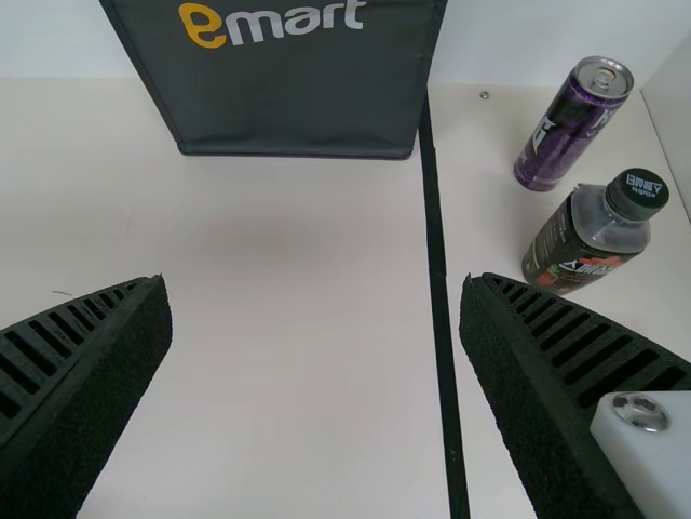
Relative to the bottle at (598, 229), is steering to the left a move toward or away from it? away from
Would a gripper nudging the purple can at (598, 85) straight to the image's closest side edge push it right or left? right
